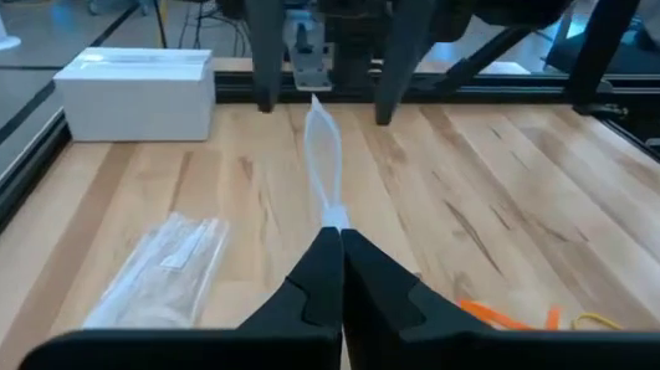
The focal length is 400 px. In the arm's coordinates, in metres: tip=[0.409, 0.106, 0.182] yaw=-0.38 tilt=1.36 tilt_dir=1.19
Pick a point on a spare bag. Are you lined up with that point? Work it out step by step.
Spare bag: at (164, 268)
Where the gripper would land, going straight down: below the picture
Error right in the picture ≈ -0.123 m
Error up in the picture ≈ 0.154 m
Picture right, in the arm's axes = (cos(yaw), sin(yaw)) = (cos(-0.38), sin(-0.38)) = (0.929, -0.371)
Picture up, in the arm's axes = (-sin(yaw), cos(yaw)) = (0.371, 0.929)
Move = error right × picture right + error up × picture up = -0.123 × (0.929, -0.371) + 0.154 × (0.371, 0.929) = (-0.057, 0.189) m
New position = tip + move = (0.409, 0.106) + (-0.057, 0.189) = (0.352, 0.295) m
Length of the move = √((-0.057)² + 0.189²) = 0.197 m
Lined up (within 0.02 m)? 0.197 ≥ 0.02, so no
